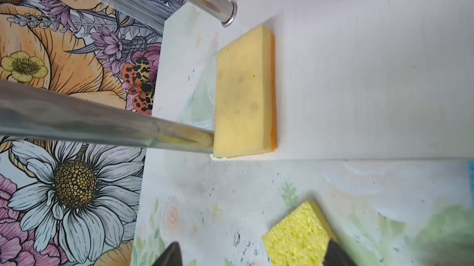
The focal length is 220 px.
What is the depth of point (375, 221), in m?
0.195
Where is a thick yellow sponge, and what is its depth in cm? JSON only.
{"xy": [244, 121], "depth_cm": 20.4}
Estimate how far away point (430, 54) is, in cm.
13.2
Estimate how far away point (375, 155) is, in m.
0.145
